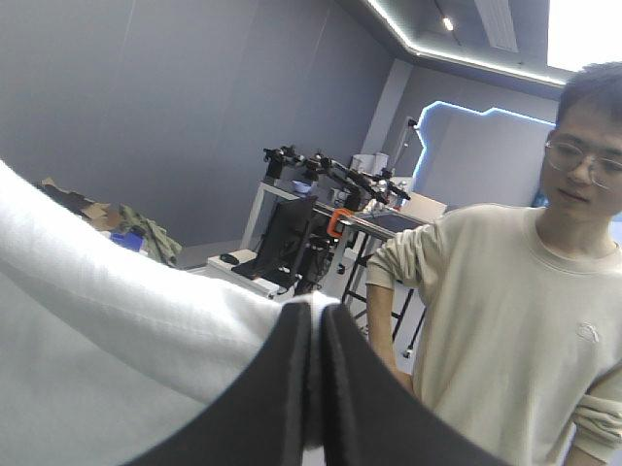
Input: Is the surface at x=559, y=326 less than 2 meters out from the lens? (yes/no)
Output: yes
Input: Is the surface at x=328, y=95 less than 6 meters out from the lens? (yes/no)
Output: yes
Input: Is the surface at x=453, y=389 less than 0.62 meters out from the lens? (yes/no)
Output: no
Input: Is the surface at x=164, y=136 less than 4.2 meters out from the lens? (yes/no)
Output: yes
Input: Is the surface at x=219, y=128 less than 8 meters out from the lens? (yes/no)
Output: yes
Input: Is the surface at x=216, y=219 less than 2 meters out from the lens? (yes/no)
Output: no
